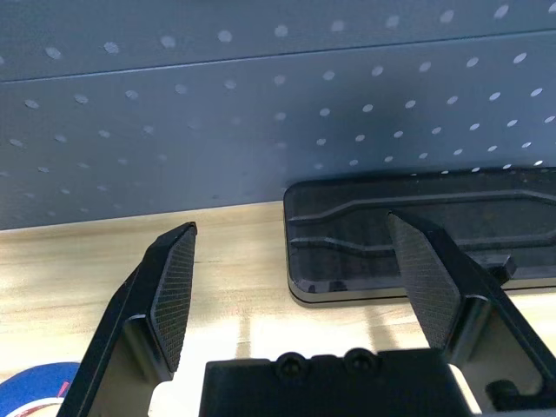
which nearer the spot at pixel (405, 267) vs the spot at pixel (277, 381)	the spot at pixel (277, 381)
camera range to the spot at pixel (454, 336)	8.7 cm
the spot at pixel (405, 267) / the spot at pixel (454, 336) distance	3.3 cm
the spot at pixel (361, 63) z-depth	22.6 cm
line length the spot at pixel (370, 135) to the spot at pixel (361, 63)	7.6 cm
